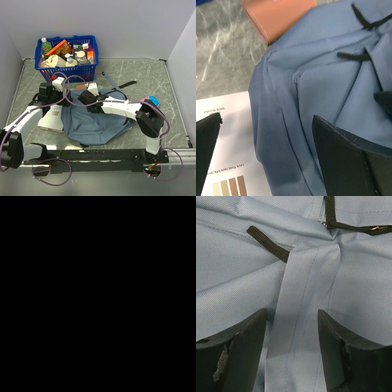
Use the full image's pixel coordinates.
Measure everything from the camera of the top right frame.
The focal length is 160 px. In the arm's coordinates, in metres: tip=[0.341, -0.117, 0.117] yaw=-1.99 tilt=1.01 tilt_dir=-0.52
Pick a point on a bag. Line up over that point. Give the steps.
Bag: at (325, 81)
Going straight down, the gripper lands at: (265, 117)
Gap right in the picture ≈ 0.074 m
Gap up in the picture ≈ 0.043 m
Picture right, in the arm's axes = (cos(yaw), sin(yaw)) = (cos(-1.99), sin(-1.99)) = (-0.407, -0.913)
Picture up, in the arm's axes = (-sin(yaw), cos(yaw)) = (0.913, -0.407)
Move = gap right × picture right + gap up × picture up = 0.074 × (-0.407, -0.913) + 0.043 × (0.913, -0.407) = (0.009, -0.085) m
Target = tip + move = (0.341, -0.117) + (0.009, -0.085) = (0.350, -0.202) m
Distance to move = √(0.009² + (-0.085)²) = 0.085 m
Lined up to begin with (within 0.02 m)? 0.085 ≥ 0.02, so no
